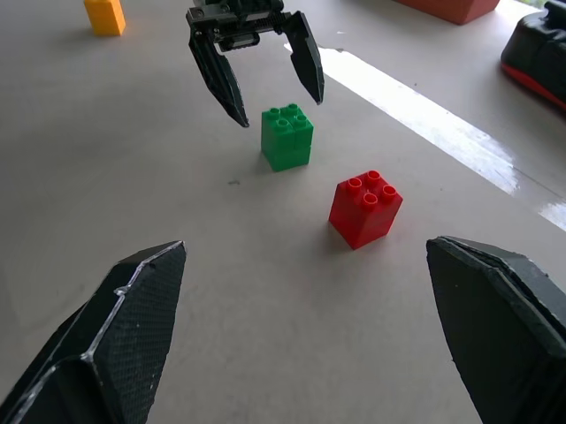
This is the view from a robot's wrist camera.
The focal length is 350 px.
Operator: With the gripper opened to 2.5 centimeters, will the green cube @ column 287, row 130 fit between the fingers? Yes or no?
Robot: no
